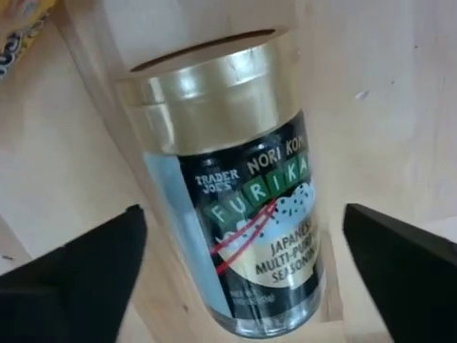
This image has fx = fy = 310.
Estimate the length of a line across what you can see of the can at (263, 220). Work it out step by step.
Real span ≈ 11.6 cm
Opposite edges: (198, 44), (302, 323)
Apparent span = √((302 - 198)² + (323 - 44)²) = 298 px
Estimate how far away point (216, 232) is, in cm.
9.9
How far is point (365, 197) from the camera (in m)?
0.161
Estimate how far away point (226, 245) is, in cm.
10.1
